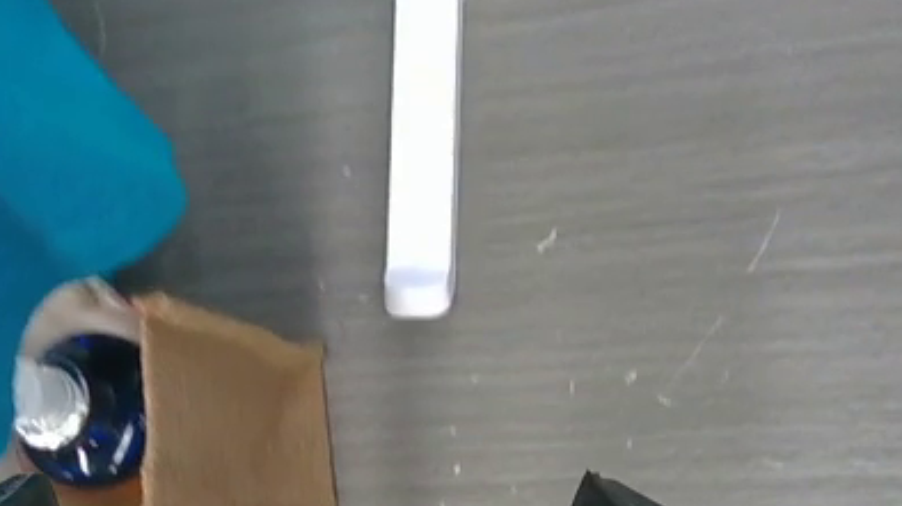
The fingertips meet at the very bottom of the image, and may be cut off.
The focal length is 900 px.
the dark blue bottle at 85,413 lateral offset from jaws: 7.3 cm to the left
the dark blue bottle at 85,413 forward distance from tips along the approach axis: 9.5 cm
